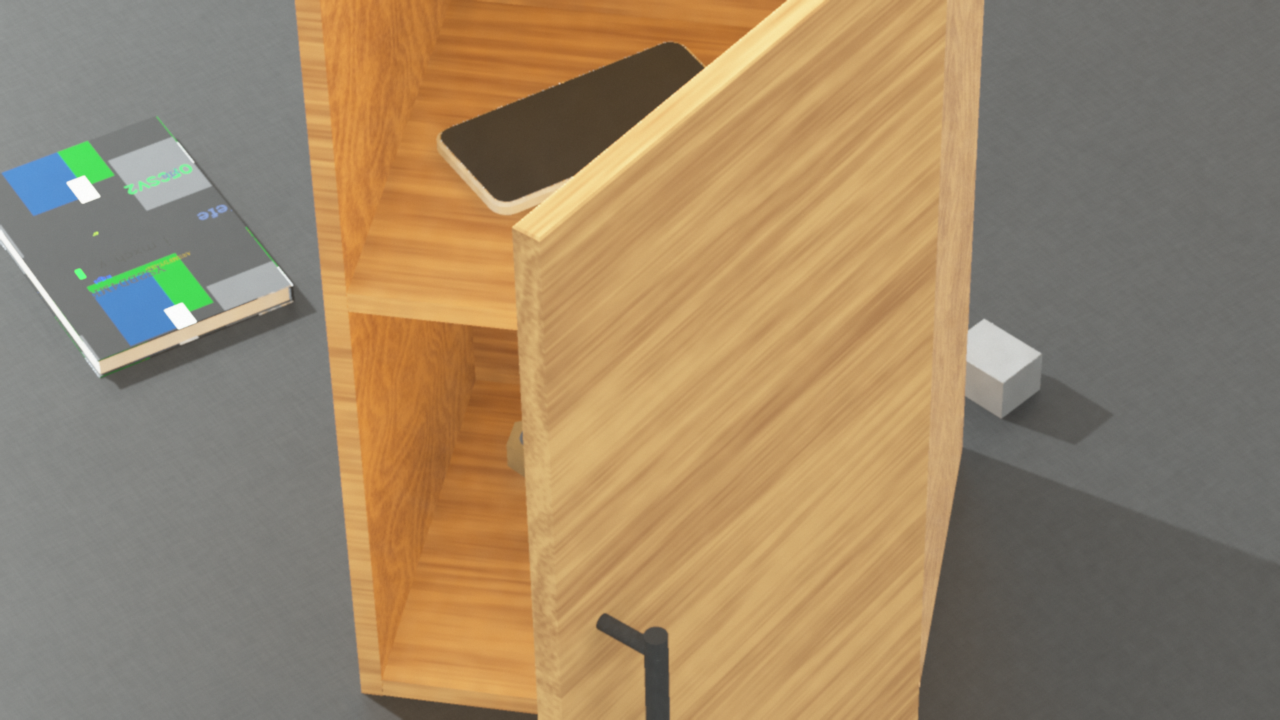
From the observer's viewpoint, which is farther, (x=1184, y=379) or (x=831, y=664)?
(x=1184, y=379)

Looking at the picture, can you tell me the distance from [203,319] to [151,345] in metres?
0.034

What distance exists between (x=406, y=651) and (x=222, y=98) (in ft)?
1.665

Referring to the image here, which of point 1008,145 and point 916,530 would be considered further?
point 1008,145

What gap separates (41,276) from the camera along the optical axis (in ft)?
7.854

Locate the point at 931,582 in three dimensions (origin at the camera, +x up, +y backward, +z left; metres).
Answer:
(-0.119, -2.162, -0.156)

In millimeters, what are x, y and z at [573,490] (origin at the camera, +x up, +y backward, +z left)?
(-54, -1679, 28)

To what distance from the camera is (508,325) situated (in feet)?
6.431

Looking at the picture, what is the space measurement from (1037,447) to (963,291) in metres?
0.164

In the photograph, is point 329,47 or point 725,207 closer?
point 725,207

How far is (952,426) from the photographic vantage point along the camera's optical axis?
219.1cm

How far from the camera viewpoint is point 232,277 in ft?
7.841

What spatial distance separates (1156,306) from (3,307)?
0.681 m

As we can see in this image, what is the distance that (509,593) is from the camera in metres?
2.197

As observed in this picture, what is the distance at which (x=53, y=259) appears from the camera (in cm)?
240.5

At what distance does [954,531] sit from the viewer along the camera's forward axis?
224.2 centimetres

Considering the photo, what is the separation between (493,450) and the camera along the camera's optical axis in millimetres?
2280
